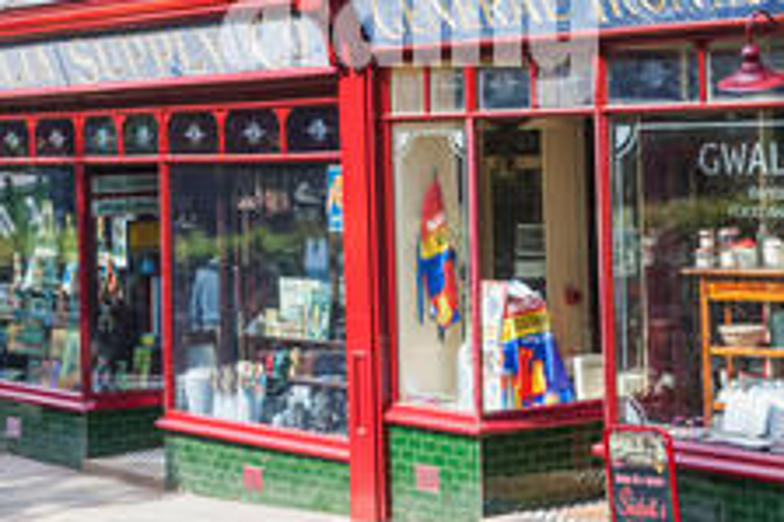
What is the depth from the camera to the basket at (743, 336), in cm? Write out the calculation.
Opposite edges: (719, 335), (770, 335)
Real size parallel to the image plane ≈ 28.7 cm
Size in the image = 770 − 719 = 51 px
Focal length ≈ 1730 px
Depth = focal length × real size / size in the image = 1730 × 28.7 / 51 = 973.5 cm
